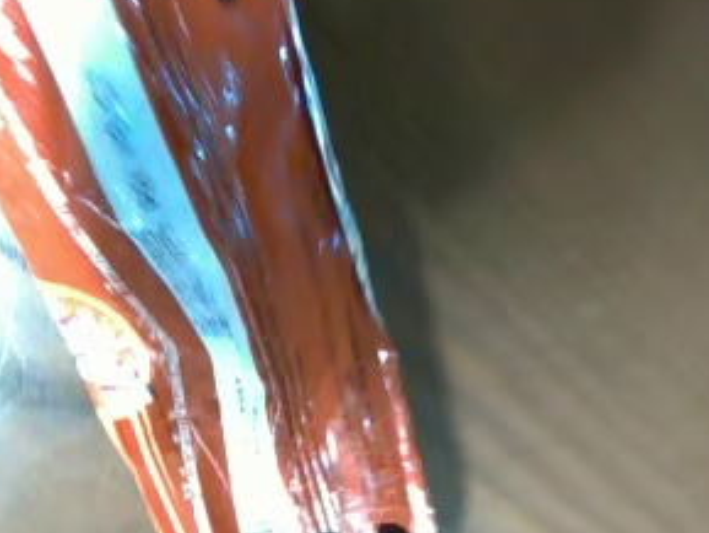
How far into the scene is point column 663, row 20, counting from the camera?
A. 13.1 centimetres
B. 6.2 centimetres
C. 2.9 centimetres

A.

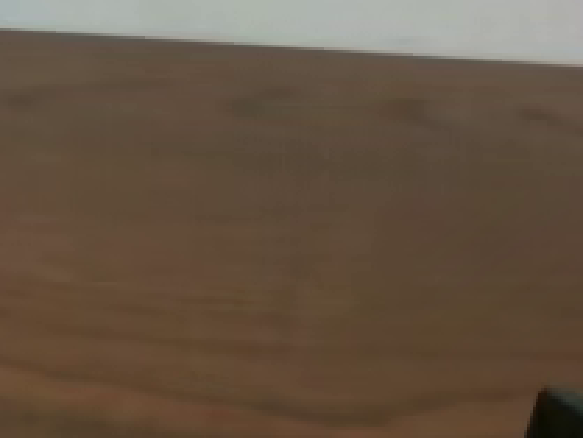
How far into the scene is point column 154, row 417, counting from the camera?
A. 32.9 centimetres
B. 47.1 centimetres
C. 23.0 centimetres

A.

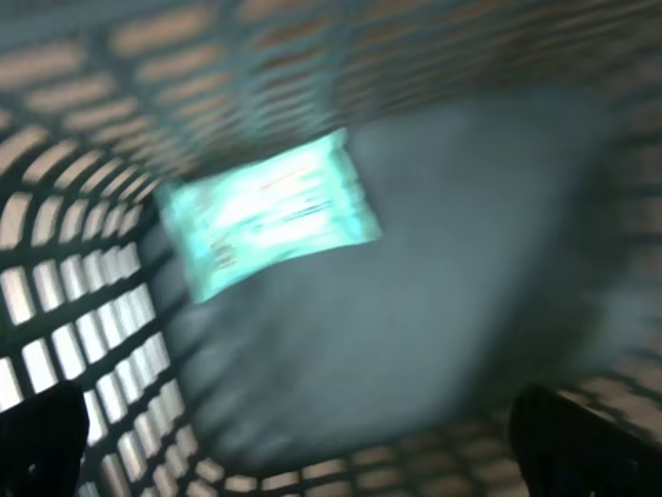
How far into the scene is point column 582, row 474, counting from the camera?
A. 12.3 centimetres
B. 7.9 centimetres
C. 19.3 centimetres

B.

